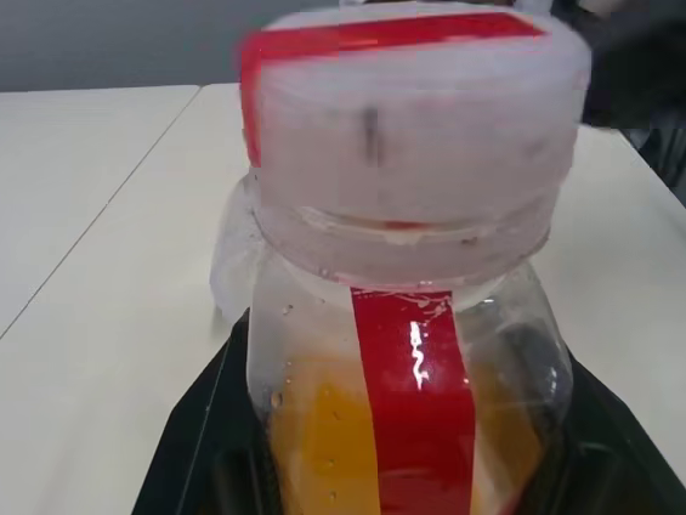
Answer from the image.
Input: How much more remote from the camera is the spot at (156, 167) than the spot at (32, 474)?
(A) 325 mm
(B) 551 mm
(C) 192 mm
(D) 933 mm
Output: C
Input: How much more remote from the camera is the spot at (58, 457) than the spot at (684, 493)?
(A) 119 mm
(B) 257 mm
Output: A
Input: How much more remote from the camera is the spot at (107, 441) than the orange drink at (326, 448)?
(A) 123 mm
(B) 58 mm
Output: A
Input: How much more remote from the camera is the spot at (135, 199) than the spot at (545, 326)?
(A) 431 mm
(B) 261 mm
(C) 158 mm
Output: B
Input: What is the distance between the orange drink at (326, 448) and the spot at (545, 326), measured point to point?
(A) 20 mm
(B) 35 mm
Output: B
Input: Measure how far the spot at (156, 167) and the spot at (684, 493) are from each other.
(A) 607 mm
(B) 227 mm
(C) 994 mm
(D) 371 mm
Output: D
